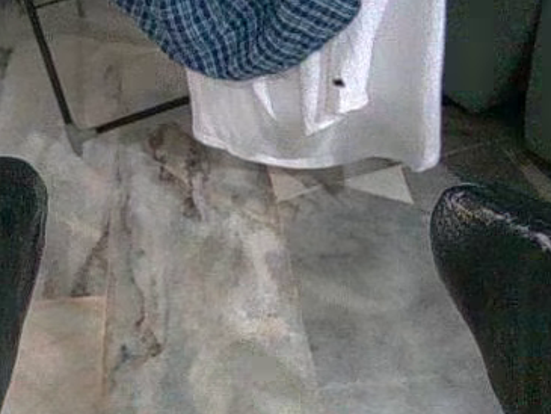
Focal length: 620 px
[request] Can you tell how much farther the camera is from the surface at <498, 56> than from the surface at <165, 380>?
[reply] 226 mm
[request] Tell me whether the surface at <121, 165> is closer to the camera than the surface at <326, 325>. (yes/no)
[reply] No
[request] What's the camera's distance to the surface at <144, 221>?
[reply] 1027 mm
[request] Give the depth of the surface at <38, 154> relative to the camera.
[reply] 1132 mm
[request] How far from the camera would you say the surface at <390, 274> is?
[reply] 973 mm
